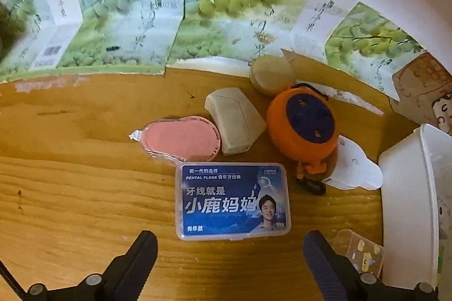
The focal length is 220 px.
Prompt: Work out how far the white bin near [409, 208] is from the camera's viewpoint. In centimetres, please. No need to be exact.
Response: About 18 centimetres.

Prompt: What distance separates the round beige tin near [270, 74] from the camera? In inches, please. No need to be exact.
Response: Close to 9 inches.

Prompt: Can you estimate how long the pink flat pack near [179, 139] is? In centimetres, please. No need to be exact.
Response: Maybe 8 centimetres.

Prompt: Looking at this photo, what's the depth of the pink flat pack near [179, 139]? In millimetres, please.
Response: That's 189 millimetres.

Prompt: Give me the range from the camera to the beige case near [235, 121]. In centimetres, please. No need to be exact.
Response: Maybe 19 centimetres.

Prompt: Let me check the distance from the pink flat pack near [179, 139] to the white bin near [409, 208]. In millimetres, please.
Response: About 248 millimetres apart.

